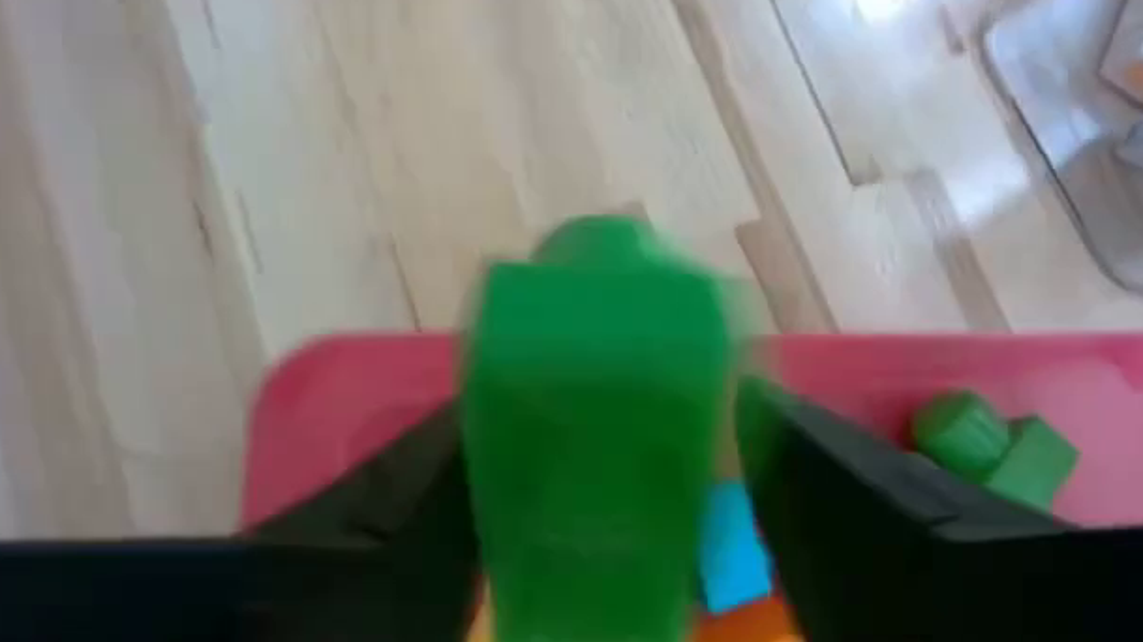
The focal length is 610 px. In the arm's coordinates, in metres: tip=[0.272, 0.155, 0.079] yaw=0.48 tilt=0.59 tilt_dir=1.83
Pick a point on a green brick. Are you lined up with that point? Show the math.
Green brick: pixel (592, 425)
Spot straight below the gripper: (627, 409)
Gap right in the picture: about -0.012 m
Gap up in the picture: about -0.004 m
Picture right, in the arm's axes = (cos(yaw), sin(yaw)) = (cos(0.48), sin(0.48)) = (0.887, 0.462)
Picture up, in the arm's axes = (-sin(yaw), cos(yaw)) = (-0.462, 0.887)
Move = gap right * picture right + gap up * picture up = -0.012 * (0.887, 0.462) + (-0.004) * (-0.462, 0.887) = (-0.009, -0.009) m
Goal = tip + move = (0.272, 0.155) + (-0.009, -0.009) = (0.263, 0.146) m
Length of the move = sqrt((-0.009)^2 + (-0.009)^2) = 0.013 m
Lined up (within 0.02 m)? 0.013 < 0.02, so yes
